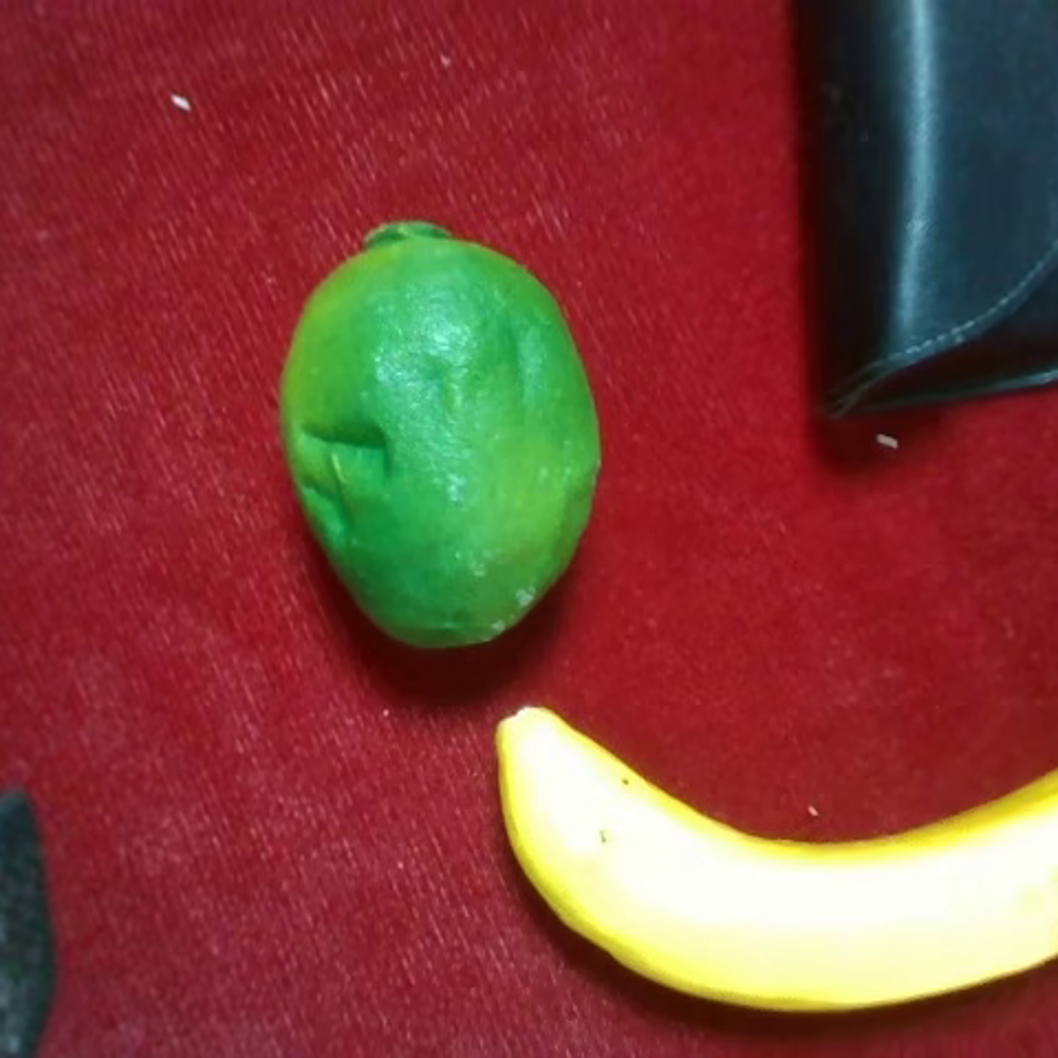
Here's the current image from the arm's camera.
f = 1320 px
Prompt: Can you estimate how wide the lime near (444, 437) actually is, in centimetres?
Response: 6.0

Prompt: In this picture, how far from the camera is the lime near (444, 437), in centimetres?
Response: 23.9

